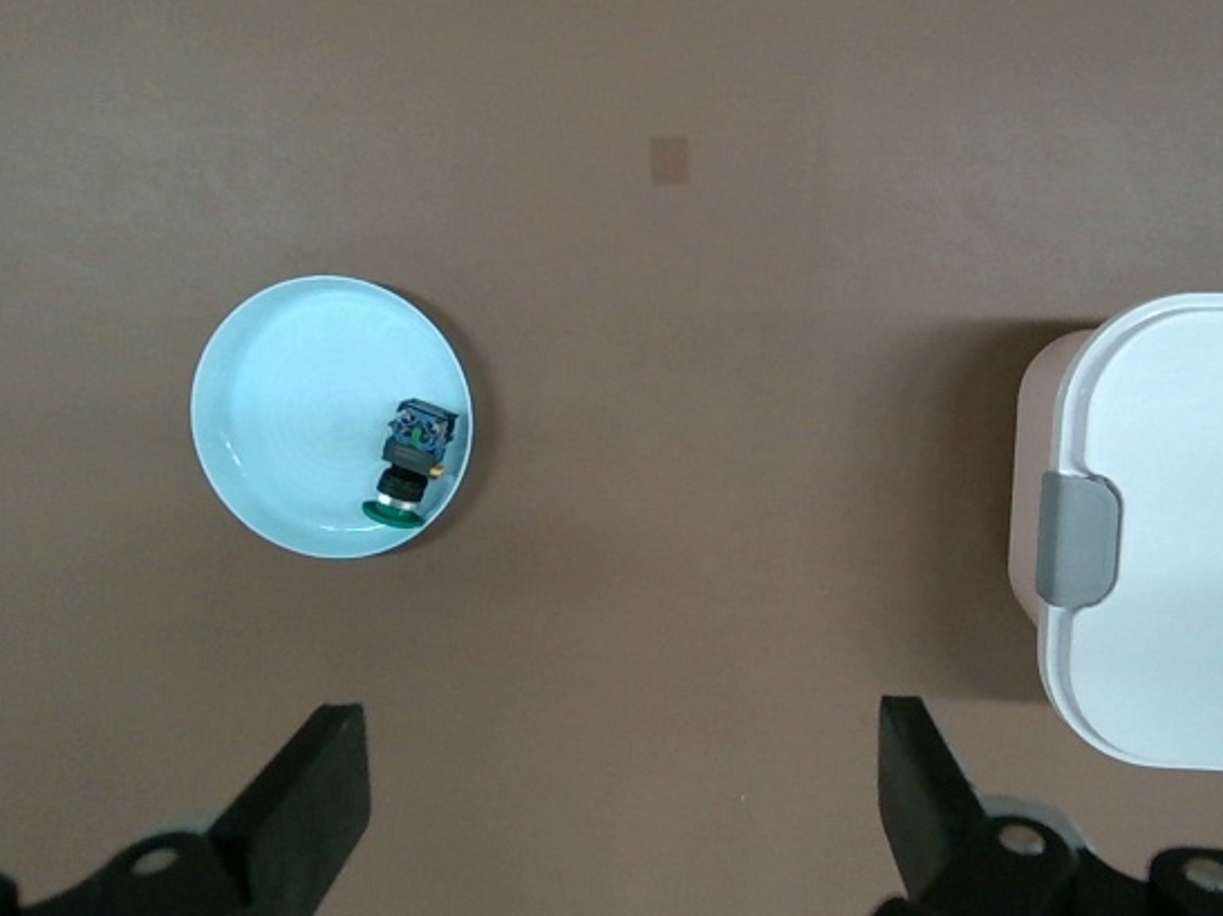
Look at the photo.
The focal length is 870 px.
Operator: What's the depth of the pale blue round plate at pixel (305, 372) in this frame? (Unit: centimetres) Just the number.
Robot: 57.0
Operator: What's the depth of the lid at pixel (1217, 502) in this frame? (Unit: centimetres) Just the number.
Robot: 41.2
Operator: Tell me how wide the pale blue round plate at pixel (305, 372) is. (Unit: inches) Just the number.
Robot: 7.3
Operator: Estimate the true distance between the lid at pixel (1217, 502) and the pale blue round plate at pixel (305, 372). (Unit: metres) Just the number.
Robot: 0.533
